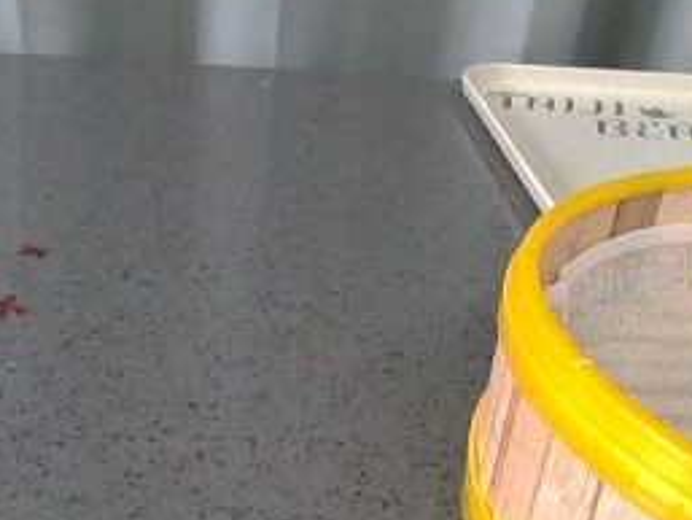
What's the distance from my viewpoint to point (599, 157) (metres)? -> 0.600 metres.
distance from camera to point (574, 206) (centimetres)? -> 32.3 centimetres.
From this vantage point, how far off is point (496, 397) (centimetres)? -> 27.0 centimetres.
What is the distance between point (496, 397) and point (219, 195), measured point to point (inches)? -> 9.8 inches.
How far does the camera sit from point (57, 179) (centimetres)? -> 49.2 centimetres.
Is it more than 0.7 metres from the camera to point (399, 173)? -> No.
